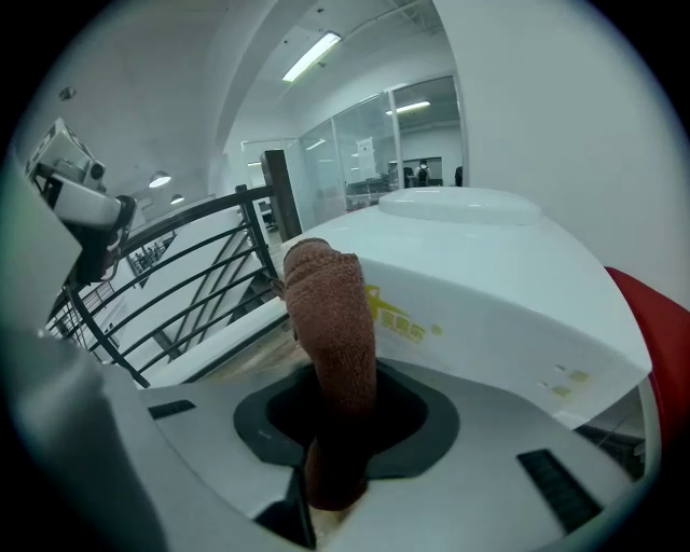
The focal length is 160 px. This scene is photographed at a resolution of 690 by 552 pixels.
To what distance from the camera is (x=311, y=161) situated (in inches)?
127.10

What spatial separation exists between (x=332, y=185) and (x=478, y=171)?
2695mm

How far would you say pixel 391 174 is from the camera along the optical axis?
2.28 metres

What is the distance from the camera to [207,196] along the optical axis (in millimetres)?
3565

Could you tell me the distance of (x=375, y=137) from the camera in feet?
6.91

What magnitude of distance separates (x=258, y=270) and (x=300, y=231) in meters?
0.46

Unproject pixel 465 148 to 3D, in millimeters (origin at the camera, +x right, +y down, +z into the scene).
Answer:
(1395, -1553, 1385)

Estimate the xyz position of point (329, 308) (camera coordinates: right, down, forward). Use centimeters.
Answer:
(-0.9, 1.5, 7.6)

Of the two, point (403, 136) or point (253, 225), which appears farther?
point (403, 136)

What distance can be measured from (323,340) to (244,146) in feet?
13.56

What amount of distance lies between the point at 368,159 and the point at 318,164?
138.3cm

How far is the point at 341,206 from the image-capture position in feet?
10.91

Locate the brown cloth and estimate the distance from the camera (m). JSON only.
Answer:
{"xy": [335, 325], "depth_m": 0.073}

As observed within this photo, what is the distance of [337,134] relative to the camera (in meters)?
2.46

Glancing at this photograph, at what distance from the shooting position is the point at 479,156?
4.181 ft

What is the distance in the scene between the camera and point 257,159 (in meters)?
2.68

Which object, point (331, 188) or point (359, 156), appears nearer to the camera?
point (359, 156)

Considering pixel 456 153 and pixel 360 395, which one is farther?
pixel 456 153
